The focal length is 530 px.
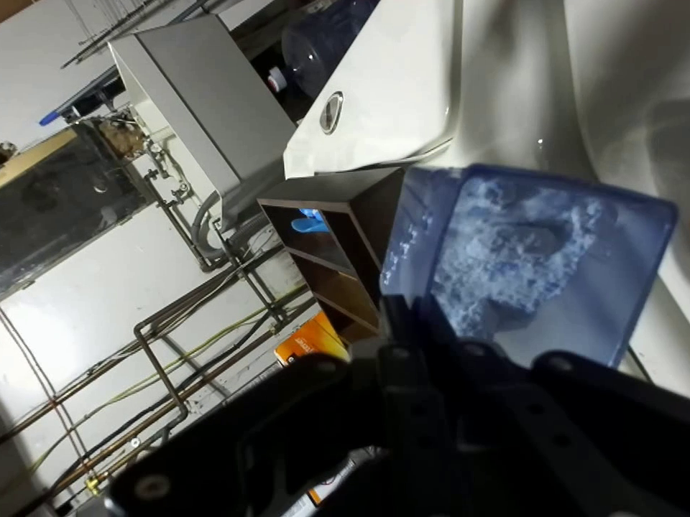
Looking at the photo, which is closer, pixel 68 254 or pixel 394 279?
pixel 394 279

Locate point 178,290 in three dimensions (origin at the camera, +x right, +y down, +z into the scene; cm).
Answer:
(-84.3, 16.2, 262.9)

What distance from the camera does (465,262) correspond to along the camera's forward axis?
0.517 ft

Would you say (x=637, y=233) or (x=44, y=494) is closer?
(x=637, y=233)

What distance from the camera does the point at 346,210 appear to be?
1.279 feet

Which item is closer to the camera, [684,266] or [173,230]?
[684,266]

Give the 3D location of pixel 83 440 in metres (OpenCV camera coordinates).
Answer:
(-1.279, 0.890, 2.505)

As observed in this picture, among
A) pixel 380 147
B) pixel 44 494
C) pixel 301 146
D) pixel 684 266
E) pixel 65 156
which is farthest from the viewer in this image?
pixel 65 156

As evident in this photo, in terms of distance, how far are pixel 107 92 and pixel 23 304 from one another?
1.167m

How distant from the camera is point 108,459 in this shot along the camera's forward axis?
8.118ft

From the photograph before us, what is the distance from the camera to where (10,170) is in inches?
104.35

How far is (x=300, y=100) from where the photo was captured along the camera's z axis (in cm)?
216.7

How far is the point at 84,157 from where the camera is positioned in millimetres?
2679

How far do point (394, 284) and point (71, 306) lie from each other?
277.9cm

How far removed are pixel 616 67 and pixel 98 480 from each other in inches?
110.25

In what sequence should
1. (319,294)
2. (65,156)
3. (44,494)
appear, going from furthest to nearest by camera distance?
(65,156)
(44,494)
(319,294)

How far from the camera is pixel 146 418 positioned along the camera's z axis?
2503mm

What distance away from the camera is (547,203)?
15.3 cm

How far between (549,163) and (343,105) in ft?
1.017

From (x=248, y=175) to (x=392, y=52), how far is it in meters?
1.542

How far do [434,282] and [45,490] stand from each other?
2.951m

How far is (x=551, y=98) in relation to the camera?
0.811ft

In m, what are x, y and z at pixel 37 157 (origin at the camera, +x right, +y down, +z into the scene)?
(-1.596, -0.526, 2.666)
